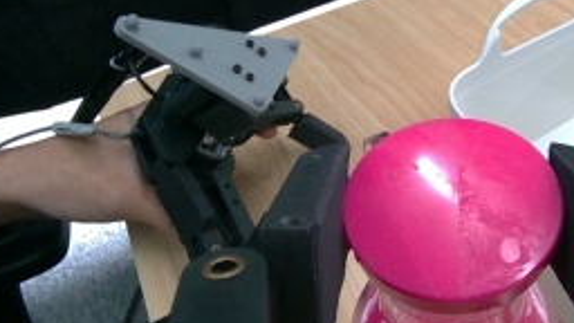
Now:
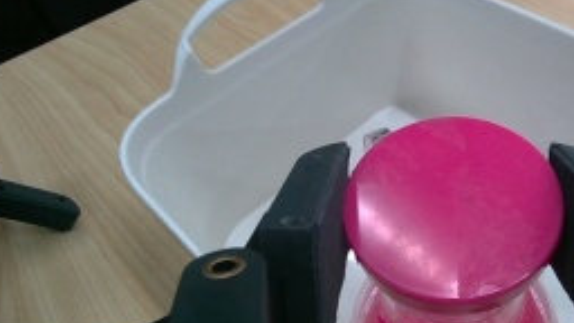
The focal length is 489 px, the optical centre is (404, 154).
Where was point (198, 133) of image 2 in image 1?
[480, 98]
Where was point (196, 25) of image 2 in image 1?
[505, 17]
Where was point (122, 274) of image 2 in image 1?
hidden
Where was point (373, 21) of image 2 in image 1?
out of view
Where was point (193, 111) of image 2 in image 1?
[484, 80]
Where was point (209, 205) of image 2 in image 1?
hidden
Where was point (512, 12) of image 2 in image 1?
out of view
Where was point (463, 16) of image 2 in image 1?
out of view
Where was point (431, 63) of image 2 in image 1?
out of view
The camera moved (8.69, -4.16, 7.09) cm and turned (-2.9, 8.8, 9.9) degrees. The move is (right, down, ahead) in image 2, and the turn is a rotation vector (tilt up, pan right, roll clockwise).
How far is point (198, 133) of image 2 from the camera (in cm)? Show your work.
Match in image 1: (480, 98)
Lens distortion: small
Without the rotation = (480, 98) rotated by (2.9, -8.8, -9.9) degrees = (392, 68)
Disparity in x = 392 − 198 = 194 px
Pixels from centre = 392 − 404 = -12 px
Depth = (focal length × move right − pixels from centre × move ahead) ÷ disparity = (489 × 8.69 − (-12) × 7.09) ÷ 194 = (4249.41 − (-85.08)) ÷ 194 = 4334.49 ÷ 194 = 22.3 cm
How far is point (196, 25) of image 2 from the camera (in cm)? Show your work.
Match in image 1: (505, 17)
Lens distortion: small
Without the rotation = (505, 17) rotated by (2.9, -8.8, -9.9) degrees = (403, -17)
Disparity in x = 403 − 196 = 207 px
Pixels from centre = 403 − 404 = -1 px
Depth = (focal length × move right − pixels from centre × move ahead) ÷ disparity = (489 × 8.69 − (-1) × 7.09) ÷ 207 = (4249.41 − (-7.09)) ÷ 207 = 4256.5 ÷ 207 = 20.6 cm
